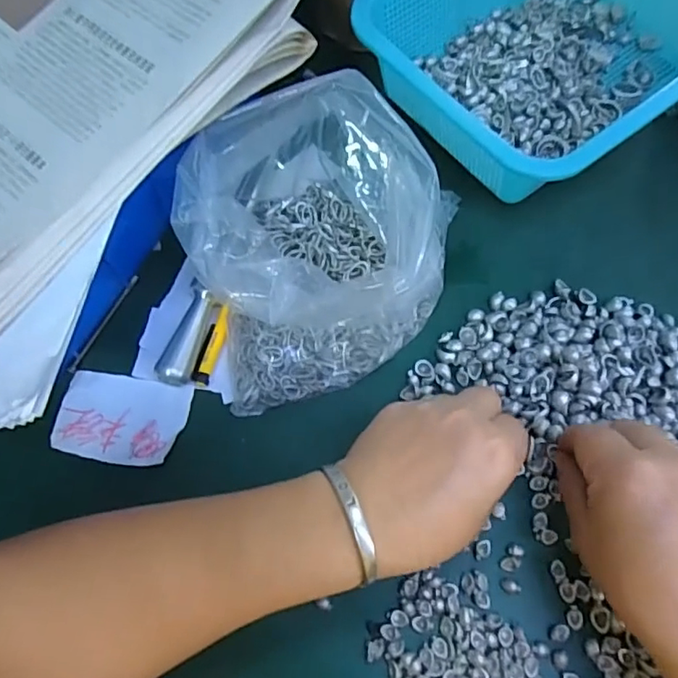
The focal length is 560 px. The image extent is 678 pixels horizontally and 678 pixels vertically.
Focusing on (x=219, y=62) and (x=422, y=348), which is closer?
(x=219, y=62)

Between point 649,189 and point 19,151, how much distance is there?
407 mm

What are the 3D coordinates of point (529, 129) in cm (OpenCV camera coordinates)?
(14.0, -15.4, 41.0)

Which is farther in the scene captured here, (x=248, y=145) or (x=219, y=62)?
(x=248, y=145)

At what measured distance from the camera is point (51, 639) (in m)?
0.213

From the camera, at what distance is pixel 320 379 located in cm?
34.0

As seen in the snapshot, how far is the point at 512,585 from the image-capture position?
302 millimetres

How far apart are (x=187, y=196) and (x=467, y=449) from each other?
20.6 cm

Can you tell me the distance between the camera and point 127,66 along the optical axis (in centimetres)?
29.4

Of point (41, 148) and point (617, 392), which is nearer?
point (41, 148)

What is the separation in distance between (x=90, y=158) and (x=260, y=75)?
4.28 inches

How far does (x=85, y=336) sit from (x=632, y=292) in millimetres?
358

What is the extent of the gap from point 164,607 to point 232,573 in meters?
0.029

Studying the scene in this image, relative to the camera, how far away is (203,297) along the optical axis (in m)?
0.354

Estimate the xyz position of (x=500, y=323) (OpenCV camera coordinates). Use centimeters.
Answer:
(10.4, -1.0, 35.8)

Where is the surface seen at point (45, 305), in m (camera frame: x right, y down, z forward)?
(-0.138, -0.016, 0.262)

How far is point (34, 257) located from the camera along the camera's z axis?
10.45 inches

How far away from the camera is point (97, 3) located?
0.307 m

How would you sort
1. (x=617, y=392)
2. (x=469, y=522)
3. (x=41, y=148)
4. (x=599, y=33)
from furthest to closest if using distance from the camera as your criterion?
(x=599, y=33) > (x=617, y=392) > (x=41, y=148) > (x=469, y=522)

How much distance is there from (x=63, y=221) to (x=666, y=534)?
303 millimetres

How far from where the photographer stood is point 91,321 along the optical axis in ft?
1.169

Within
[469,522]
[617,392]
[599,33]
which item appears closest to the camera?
[469,522]

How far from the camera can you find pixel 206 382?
34.5 cm
